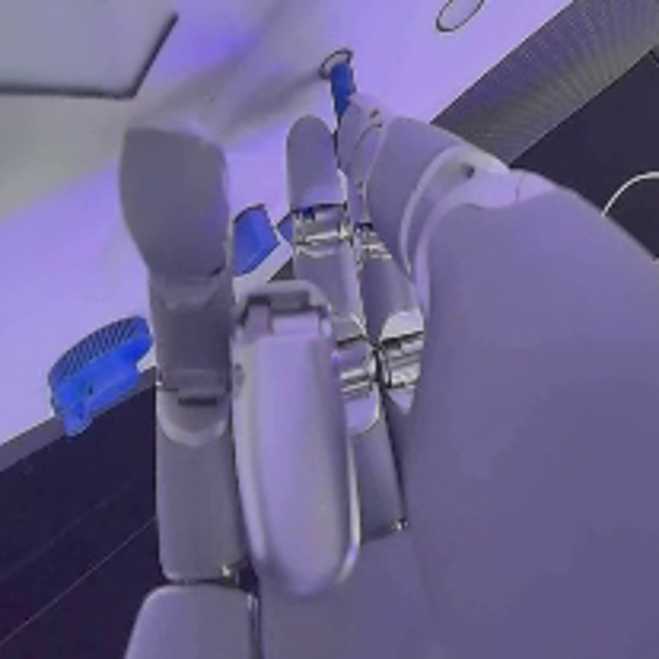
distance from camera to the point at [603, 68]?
377 millimetres
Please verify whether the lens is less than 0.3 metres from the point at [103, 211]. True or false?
true
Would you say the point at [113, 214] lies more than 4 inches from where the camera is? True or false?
true
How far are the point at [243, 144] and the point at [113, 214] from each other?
48 millimetres
